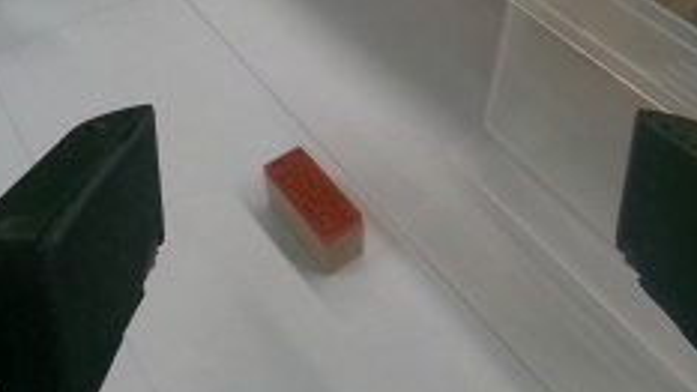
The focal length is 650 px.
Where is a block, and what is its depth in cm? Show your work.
Location: (312, 207)
Endpoints: (273, 158), (355, 257)
Span in pixels = sqrt((355 - 273)^2 + (257 - 158)^2) = 129 px
Real span: about 4.1 cm
Distance = focal length * real span / span in pixels = 650 * 4.1 / 129 = 20.7 cm
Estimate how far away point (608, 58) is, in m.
0.15
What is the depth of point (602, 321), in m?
0.20
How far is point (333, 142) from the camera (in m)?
0.25
